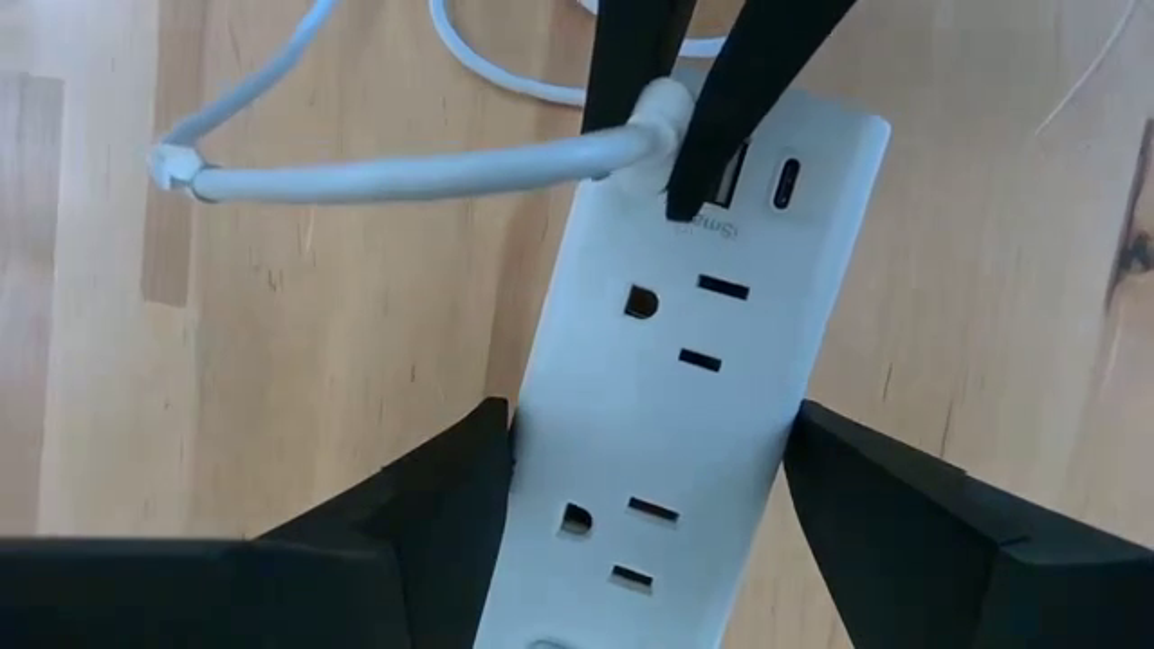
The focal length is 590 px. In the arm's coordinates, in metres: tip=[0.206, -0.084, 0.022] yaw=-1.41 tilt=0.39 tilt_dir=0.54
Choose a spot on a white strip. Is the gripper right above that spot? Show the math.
White strip: pixel (677, 377)
Where the gripper would land: (636, 432)
Error right in the picture ≈ 0.008 m
Error up in the picture ≈ 0.011 m
Picture right, in the arm's axes = (cos(yaw), sin(yaw)) = (cos(-1.41), sin(-1.41)) = (0.160, -0.987)
Picture up, in the arm's axes = (-sin(yaw), cos(yaw)) = (0.987, 0.160)
Move = error right × picture right + error up × picture up = 0.008 × (0.160, -0.987) + 0.011 × (0.987, 0.160) = (0.012, -0.006) m
New position = tip + move = (0.206, -0.084) + (0.012, -0.006) = (0.218, -0.090) m
Length of the move = √(0.012² + (-0.006)²) = 0.013 m
Lined up (within 0.02 m)? 0.013 < 0.02, so yes
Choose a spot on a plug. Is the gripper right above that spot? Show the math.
Plug: pixel (666, 110)
Where the gripper would land: (636, 432)
Error right in the picture ≈ 0.006 m
Error up in the picture ≈ 0.046 m
Picture right, in the arm's axes = (cos(yaw), sin(yaw)) = (cos(-1.41), sin(-1.41)) = (0.160, -0.987)
Picture up, in the arm's axes = (-sin(yaw), cos(yaw)) = (0.987, 0.160)
Move = error right × picture right + error up × picture up = 0.006 × (0.160, -0.987) + 0.046 × (0.987, 0.160) = (0.046, 0.001) m
New position = tip + move = (0.206, -0.084) + (0.046, 0.001) = (0.252, -0.083) m
Length of the move = √(0.046² + 0.001²) = 0.046 m
Lined up (within 0.02 m)? 0.046 ≥ 0.02, so no
